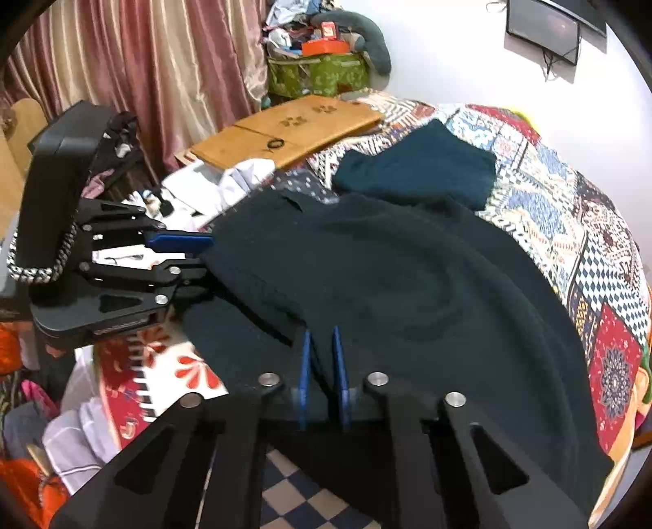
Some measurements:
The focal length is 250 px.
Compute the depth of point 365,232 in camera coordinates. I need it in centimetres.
approximately 18.3 centimetres

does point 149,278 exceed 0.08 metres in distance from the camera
yes

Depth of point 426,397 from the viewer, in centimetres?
approximately 6.5 centimetres

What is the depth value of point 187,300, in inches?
approximately 6.2 inches

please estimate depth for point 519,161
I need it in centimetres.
approximately 41.1 centimetres

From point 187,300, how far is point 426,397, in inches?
approximately 6.1 inches

